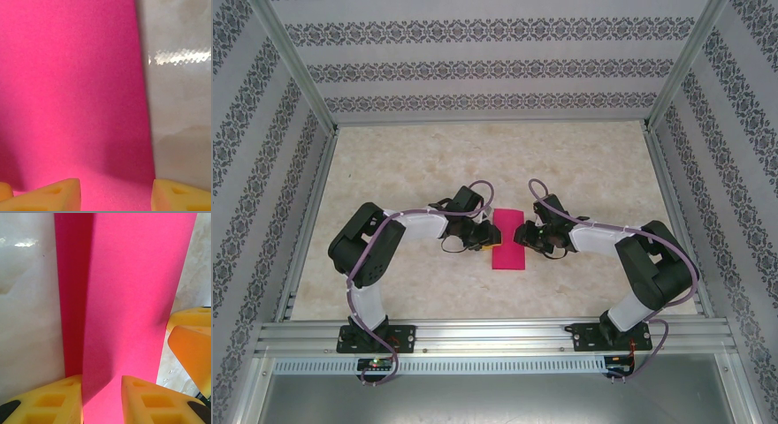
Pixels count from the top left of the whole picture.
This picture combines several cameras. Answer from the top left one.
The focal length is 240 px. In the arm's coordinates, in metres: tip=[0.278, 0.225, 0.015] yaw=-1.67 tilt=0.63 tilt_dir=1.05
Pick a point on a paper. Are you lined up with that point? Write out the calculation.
Paper: at (49, 66)
Spot straight below the gripper: (126, 182)
Error right in the image ≈ -0.039 m
Error up in the image ≈ 0.046 m
Image right, in the arm's axes = (cos(yaw), sin(yaw)) = (cos(-1.67), sin(-1.67)) = (-0.099, -0.995)
Image up, in the arm's axes = (-sin(yaw), cos(yaw)) = (0.995, -0.099)
Move = error right × image right + error up × image up = -0.039 × (-0.099, -0.995) + 0.046 × (0.995, -0.099) = (0.050, 0.034) m
Goal = tip + move = (0.278, 0.225) + (0.050, 0.034) = (0.328, 0.259) m
Length of the move = √(0.050² + 0.034²) = 0.060 m
Lined up (within 0.02 m)? 0.060 ≥ 0.02, so no
